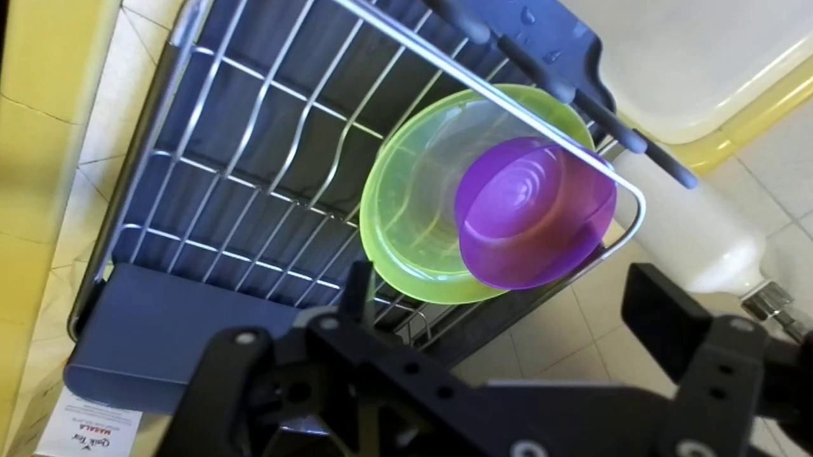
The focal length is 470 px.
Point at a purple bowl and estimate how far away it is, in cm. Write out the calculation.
Position in the image: (533, 216)
Opposite edges: (462, 179), (587, 255)
Apparent size = √((587 − 462)² + (255 − 179)²) = 146 px
Real size ≈ 11.5 cm
Depth = focal length × real size / apparent size = 470 × 11.5 / 146 = 37.0 cm
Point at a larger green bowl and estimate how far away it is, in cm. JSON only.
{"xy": [413, 197], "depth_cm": 35.7}
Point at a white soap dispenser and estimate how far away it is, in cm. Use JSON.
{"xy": [705, 234], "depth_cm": 36.9}
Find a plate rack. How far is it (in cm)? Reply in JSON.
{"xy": [216, 133], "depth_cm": 32.8}
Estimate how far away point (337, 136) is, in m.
0.339
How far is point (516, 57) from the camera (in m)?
0.231
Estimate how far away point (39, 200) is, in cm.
40.2
